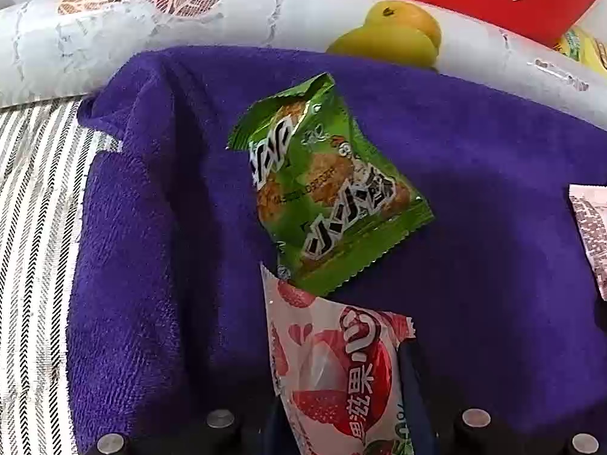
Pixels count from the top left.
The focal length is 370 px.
From the green foil cracker packet at pixel (330, 185), how far is the pink-and-white crinkly lychee jelly packet at pixel (342, 390), in m? 0.065
Which is the more distant of the purple fluffy towel and the green foil cracker packet at pixel (330, 185)? purple fluffy towel
Report the longest visible dimension of the green foil cracker packet at pixel (330, 185). [m] 0.077
